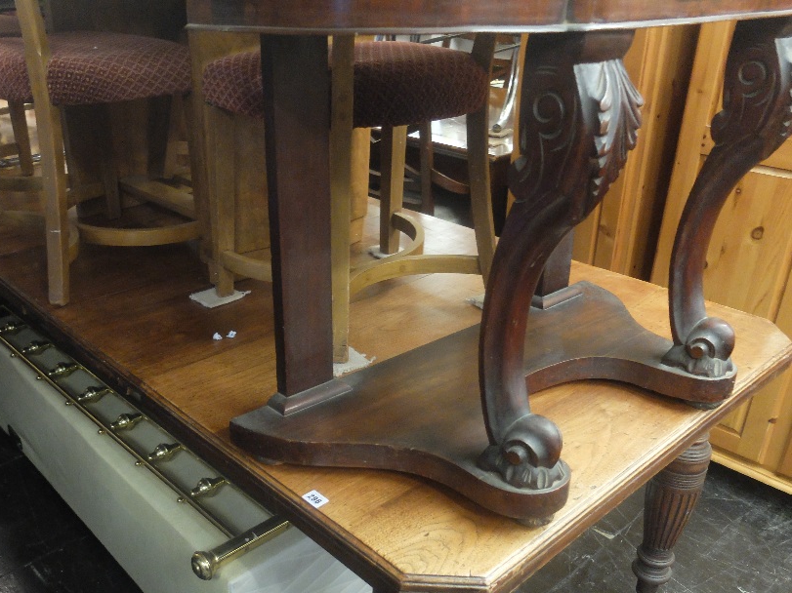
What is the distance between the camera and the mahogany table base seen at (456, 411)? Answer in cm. around 174.5 cm
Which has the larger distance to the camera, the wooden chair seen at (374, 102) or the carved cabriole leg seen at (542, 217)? the wooden chair
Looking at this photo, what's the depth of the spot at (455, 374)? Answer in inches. around 74.1 in
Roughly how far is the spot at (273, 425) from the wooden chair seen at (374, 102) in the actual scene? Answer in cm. around 63.6 cm
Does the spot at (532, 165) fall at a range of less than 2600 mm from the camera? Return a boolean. true
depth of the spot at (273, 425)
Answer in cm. around 175.7 cm
